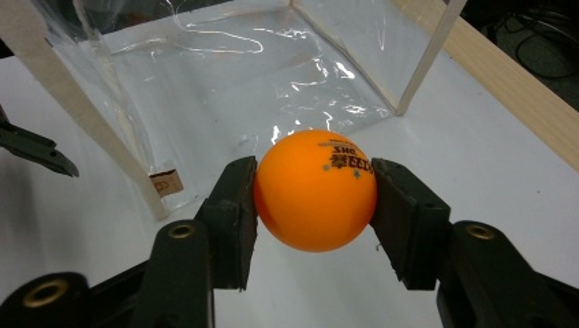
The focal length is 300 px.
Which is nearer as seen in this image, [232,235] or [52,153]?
[232,235]

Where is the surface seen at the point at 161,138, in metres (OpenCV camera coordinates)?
(-0.118, -0.023, 0.274)

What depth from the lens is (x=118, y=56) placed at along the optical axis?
31.9 centimetres

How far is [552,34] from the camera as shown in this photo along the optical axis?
1.391 m

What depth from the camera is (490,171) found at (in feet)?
0.892

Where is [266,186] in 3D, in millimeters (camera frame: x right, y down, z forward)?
(-6, 7, 85)

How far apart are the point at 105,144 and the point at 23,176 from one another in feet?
0.567

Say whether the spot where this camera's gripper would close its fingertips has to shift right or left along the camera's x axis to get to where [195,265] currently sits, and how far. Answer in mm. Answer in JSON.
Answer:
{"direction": "left", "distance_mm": 27}

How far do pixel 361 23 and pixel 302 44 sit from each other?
8.5 cm

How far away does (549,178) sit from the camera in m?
0.271

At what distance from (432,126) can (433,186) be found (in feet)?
0.221

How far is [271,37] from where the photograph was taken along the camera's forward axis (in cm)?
34.4

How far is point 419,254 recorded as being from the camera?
7.2 cm

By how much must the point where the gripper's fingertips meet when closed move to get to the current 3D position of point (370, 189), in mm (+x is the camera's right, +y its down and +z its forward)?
(14, 1, -28)

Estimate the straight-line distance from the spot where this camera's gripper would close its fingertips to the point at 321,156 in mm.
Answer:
33

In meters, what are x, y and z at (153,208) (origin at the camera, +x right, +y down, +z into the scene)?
(-0.098, 0.032, 0.214)

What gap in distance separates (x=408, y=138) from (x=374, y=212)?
0.218m

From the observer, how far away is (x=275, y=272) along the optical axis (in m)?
0.221

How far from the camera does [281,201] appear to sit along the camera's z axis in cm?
8.1

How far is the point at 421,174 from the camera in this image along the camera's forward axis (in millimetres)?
267

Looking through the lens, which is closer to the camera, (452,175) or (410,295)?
(410,295)

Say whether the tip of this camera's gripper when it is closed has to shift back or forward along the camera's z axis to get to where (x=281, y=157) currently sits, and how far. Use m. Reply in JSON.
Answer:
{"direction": "back", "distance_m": 0.029}

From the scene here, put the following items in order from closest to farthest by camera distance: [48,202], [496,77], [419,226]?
[419,226]
[48,202]
[496,77]

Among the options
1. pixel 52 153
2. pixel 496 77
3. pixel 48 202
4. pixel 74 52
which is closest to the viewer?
pixel 52 153

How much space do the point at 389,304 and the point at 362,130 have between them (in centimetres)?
15.3

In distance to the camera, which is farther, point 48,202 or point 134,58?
point 134,58

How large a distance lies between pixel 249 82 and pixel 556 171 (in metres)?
0.307
